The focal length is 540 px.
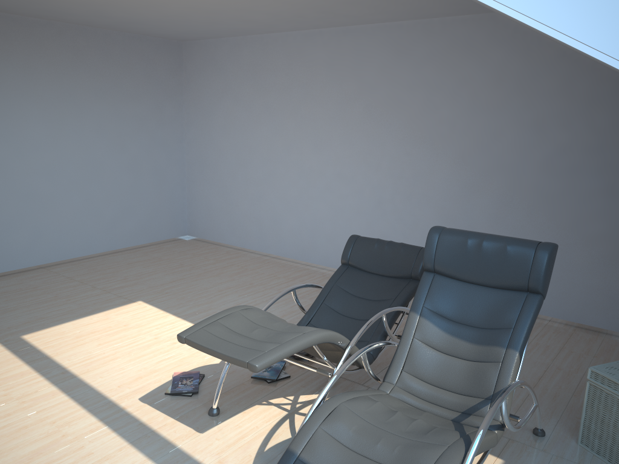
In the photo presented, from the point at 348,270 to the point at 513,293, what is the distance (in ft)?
5.06

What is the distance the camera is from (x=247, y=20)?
19.6 feet

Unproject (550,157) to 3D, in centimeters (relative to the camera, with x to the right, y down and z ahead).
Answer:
(227, -70, 506)

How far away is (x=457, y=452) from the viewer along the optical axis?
2242 mm

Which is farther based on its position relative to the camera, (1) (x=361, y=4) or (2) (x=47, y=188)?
(2) (x=47, y=188)

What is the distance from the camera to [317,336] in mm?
3007

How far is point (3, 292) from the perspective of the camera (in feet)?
18.7

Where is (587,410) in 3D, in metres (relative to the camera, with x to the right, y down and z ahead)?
(1.65, 1.06, 3.19)

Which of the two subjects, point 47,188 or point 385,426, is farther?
point 47,188

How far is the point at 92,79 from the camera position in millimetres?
6800

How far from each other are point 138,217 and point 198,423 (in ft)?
15.8

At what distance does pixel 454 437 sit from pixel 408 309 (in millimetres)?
1472

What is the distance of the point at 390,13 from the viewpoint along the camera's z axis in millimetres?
5345

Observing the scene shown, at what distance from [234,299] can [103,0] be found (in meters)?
3.19

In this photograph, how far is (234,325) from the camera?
10.4ft

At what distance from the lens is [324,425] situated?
2469 millimetres

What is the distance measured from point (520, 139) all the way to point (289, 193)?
2989mm

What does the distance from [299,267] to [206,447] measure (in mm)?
3919

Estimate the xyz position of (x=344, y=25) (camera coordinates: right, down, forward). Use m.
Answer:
(0.39, -2.35, 6.07)

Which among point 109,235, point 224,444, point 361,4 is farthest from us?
point 109,235

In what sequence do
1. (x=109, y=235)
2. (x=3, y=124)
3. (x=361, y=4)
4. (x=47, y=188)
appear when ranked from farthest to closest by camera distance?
(x=109, y=235) → (x=47, y=188) → (x=3, y=124) → (x=361, y=4)

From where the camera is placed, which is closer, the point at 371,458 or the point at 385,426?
the point at 371,458

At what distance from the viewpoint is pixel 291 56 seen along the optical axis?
6693 mm
